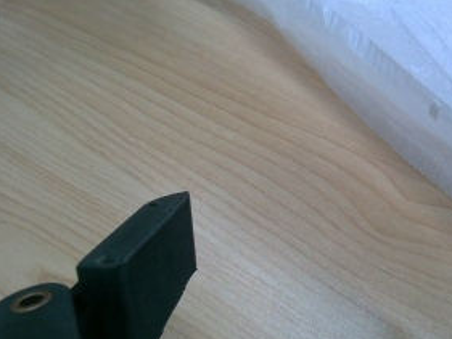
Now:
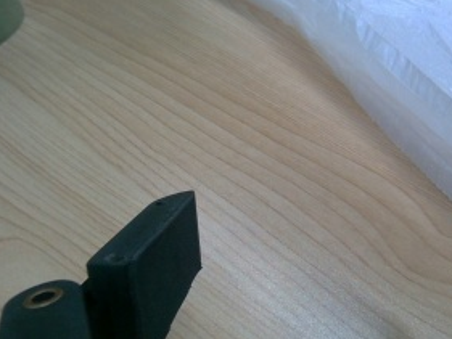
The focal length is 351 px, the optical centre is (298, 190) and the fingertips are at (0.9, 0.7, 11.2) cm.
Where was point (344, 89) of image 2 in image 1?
[313, 72]
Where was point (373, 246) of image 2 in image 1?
[344, 212]
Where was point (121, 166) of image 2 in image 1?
[103, 152]
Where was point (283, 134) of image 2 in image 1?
[259, 117]
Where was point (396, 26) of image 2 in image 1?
[359, 11]
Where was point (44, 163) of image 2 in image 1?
[27, 152]
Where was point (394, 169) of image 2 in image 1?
[364, 144]
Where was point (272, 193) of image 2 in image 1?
[249, 170]
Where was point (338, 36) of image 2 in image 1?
[307, 23]
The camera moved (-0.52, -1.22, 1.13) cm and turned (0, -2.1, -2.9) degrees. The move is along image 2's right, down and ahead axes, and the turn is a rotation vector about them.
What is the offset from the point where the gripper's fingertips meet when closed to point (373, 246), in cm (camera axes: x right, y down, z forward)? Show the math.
Same point in image 1: (344, 212)
Lens distortion: small
Without the rotation = (344, 212) rotated by (0, 2.1, 2.9) degrees = (356, 215)
Disparity in y = 215 - 246 = -31 px
Pixels from centre = 215 - 190 = 25 px
Depth = (focal length * move down - pixels from centre * move ahead) / disparity = (351 * (-1.22) - 25 * 1.13) / (-31) = (-428.22 - 28.25) / (-31) = -456.47 / (-31) = 14.7 cm
Right of the camera = (x - centre x) * depth / focal length = (373 - 298) * 14.7 / 351 = 3.1 cm
Down from the camera = (y - centre y) * depth / focal length = (246 - 190) * 14.7 / 351 = 2.3 cm
From the fingertips = (right, down, depth) - fingertips = (3.1, 2.3, 14.7) - (0.9, 0.7, 11.2) = (2.2, 1.6, 3.5) cm
Between the fingers? no
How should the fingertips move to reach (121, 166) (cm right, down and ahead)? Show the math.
Same point in image 1: (103, 152)
Lens distortion: small
Without the rotation = (103, 152) rotated by (0, 2.1, 2.9) degrees = (122, 143)
Disparity in y = 143 - 166 = -23 px
Pixels from centre = 143 - 190 = -47 px
Depth = (focal length * move down - pixels from centre * move ahead) / disparity = (351 * (-1.22) - (-47) * 1.13) / (-23) = (-428.22 - (-53.11)) / (-23) = -375.11 / (-23) = 16.3 cm
Right of the camera = (x - centre x) * depth / focal length = (121 - 298) * 16.3 / 351 = -8.2 cm
Down from the camera = (y - centre y) * depth / focal length = (166 - 190) * 16.3 / 351 = -1.1 cm
From the fingertips = (right, down, depth) - fingertips = (-8.2, -1.1, 16.3) - (0.9, 0.7, 11.2) = (-9.1, -1.8, 5.1) cm
Between the fingers? no
